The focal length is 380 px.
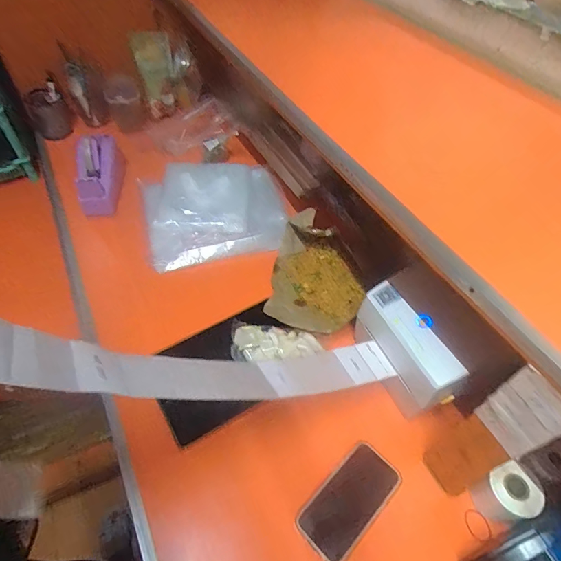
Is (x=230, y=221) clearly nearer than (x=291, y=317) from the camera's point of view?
No

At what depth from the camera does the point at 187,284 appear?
93.2 cm

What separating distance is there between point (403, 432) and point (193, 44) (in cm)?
88.7

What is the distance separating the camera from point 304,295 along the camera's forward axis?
73.8cm

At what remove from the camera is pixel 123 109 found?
42.12 inches

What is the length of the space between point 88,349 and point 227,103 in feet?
2.80

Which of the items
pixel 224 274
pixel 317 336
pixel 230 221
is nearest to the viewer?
pixel 317 336

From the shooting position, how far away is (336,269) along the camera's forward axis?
2.434 ft

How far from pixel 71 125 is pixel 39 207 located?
24.9 centimetres

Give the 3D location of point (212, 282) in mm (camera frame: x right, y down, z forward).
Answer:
(-164, 4, 933)

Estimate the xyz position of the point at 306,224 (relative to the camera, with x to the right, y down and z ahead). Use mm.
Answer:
(50, -106, 724)

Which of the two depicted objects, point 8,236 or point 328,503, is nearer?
point 328,503

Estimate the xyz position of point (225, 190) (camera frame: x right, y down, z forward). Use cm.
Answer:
(-12.6, -20.5, 87.1)

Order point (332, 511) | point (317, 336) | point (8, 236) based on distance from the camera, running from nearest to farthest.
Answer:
point (332, 511)
point (317, 336)
point (8, 236)

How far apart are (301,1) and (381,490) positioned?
123.2cm

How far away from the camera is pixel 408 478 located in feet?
1.85

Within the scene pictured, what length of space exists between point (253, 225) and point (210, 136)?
364mm

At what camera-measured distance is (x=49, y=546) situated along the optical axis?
41.9 cm

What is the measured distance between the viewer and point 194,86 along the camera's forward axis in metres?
1.10

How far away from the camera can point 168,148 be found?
1.05m

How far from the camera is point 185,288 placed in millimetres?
939

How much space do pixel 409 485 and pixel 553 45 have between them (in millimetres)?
705

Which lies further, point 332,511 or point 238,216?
point 238,216
